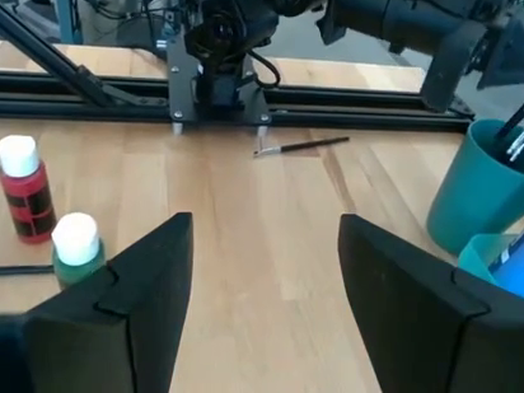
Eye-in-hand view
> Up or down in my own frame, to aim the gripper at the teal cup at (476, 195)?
Down.
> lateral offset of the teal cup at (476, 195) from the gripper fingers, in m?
0.208 m to the right.
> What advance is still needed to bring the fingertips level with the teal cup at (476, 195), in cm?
Around 23.8 cm.
